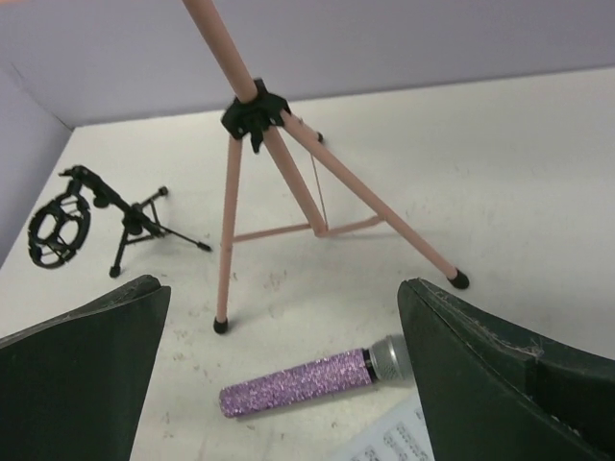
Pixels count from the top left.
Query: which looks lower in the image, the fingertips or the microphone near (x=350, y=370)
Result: the microphone near (x=350, y=370)
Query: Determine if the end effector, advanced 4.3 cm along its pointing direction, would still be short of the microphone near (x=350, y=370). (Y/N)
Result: Y
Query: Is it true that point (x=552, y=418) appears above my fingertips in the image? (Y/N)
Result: N
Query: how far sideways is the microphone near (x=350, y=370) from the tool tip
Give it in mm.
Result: 71 mm to the right
